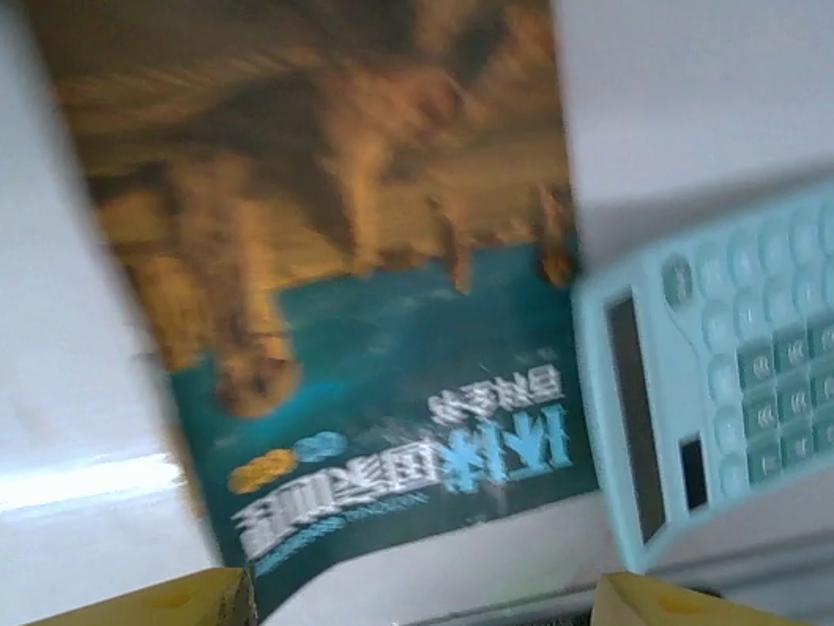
- If I poke the calculator on its right side, will it slide toward the centre of the photo?
= yes
- Is the calculator more or less of a hazard to an arm working on the right side of the view than to one on the left?
= more
